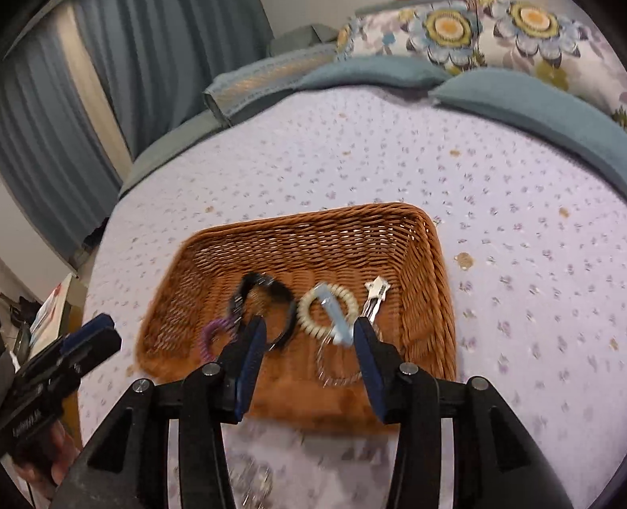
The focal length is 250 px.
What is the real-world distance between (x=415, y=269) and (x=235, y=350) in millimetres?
167

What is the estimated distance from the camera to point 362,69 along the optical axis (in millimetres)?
596

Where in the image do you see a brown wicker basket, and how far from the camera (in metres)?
(423, 273), 0.182 metres

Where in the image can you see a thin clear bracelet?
(337,365)

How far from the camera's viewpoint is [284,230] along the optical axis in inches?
10.17

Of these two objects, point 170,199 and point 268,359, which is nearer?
point 268,359

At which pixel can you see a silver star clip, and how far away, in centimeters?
[375,293], 21.3 centimeters

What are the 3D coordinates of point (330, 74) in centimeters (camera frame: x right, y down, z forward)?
(6.6, -65.8, 72.0)

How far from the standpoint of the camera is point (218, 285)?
0.29m

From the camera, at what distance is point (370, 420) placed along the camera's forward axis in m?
0.12

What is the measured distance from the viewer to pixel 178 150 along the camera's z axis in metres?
1.06

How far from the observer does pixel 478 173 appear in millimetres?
319

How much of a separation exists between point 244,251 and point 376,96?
2.041 feet

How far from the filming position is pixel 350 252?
251mm

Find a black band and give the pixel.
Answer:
[272, 297]

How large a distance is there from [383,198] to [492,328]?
220 mm

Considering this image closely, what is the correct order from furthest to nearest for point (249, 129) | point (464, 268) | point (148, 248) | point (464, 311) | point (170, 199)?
point (249, 129) → point (170, 199) → point (148, 248) → point (464, 268) → point (464, 311)

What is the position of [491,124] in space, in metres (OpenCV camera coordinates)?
(0.399, -0.294, 0.383)

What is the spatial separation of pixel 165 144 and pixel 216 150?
40.00 inches

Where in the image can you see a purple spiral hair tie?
(210, 337)

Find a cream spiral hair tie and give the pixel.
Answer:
(327,309)

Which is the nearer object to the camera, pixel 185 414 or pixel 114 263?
pixel 185 414

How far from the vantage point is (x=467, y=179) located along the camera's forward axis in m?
0.32
